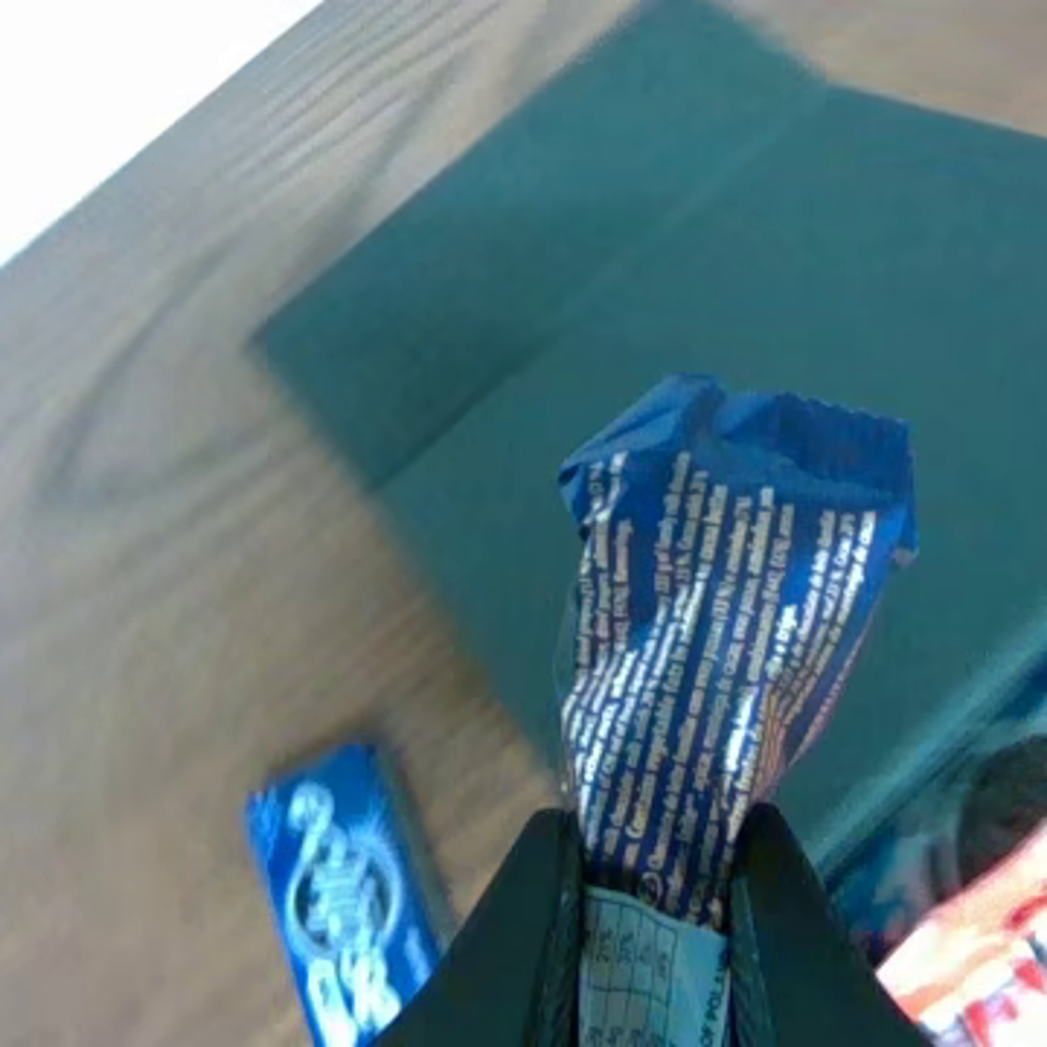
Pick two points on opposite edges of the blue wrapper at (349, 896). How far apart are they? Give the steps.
Physical span ≈ 3.8 cm
Edges: (278, 919), (419, 875)
Apparent span = √((419 − 278)² + (919 − 875)²) = 148 px
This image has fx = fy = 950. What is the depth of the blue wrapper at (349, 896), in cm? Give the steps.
Depth = focal length × physical span ÷ apparent span = 950 × 3.8 ÷ 148 = 24.4 cm
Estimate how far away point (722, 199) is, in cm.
29.7
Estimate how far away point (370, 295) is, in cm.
31.4
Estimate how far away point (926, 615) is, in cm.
18.3
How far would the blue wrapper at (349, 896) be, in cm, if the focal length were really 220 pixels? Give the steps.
Depth = focal length × physical span ÷ apparent span = 220 × 3.8 ÷ 148 = 5.6 cm
